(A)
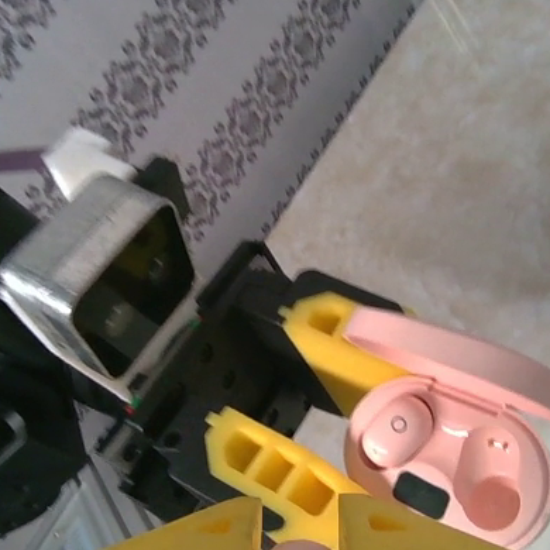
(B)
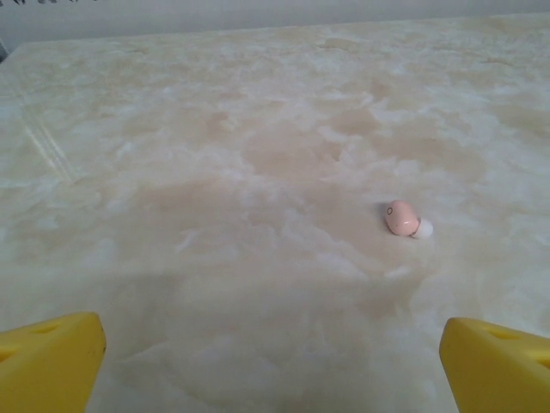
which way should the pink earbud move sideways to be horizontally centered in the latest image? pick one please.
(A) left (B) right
(A) left
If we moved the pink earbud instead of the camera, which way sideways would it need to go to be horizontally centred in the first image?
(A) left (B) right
(A) left
